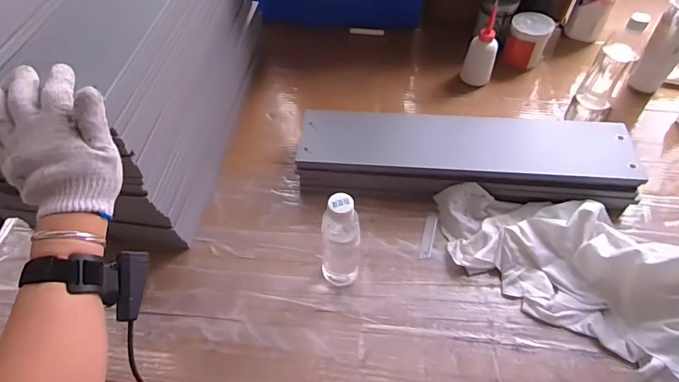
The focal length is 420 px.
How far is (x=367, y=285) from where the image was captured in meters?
0.636

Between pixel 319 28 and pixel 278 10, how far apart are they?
11.1 centimetres

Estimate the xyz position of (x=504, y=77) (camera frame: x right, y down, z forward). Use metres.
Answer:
(0.381, -0.262, 0.988)

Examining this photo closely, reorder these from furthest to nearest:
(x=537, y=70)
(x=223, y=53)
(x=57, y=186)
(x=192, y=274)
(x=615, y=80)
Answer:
(x=537, y=70)
(x=615, y=80)
(x=223, y=53)
(x=192, y=274)
(x=57, y=186)

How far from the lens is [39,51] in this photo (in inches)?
18.25

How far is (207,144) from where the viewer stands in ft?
2.340

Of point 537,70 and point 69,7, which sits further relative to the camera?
point 537,70

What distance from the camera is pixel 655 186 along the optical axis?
0.805 metres

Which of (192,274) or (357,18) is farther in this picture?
(357,18)

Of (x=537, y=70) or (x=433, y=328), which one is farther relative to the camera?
(x=537, y=70)

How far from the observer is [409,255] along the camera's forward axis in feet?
2.239

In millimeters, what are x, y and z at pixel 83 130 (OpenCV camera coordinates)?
(-240, -56, 387)

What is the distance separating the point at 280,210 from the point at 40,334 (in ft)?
1.482

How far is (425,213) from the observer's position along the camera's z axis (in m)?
0.742

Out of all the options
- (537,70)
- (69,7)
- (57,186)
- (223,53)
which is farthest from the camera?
(537,70)

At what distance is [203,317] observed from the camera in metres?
0.617

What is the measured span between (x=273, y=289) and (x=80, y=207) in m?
0.316

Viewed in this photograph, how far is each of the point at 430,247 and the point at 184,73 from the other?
1.525 feet

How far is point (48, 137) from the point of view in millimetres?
377

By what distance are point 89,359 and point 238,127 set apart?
574mm

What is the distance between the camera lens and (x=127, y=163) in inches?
18.97

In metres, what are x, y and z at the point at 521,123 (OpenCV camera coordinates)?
(0.369, -0.135, 0.862)

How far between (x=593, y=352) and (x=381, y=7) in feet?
2.808
